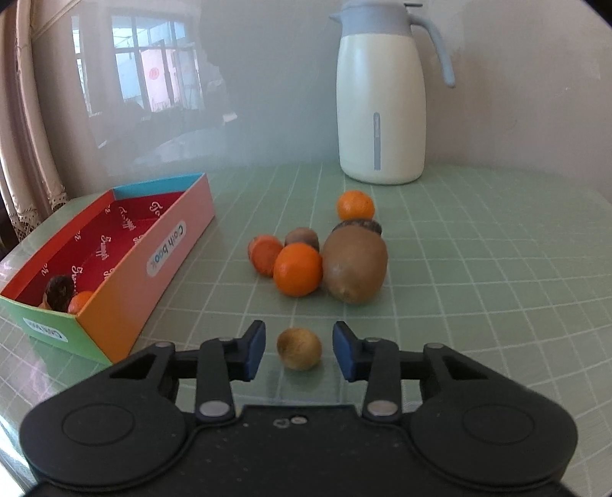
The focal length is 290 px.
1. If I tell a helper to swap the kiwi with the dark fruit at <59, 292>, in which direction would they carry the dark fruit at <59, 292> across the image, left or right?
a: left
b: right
b
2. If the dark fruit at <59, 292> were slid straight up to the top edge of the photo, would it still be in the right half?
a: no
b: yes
a
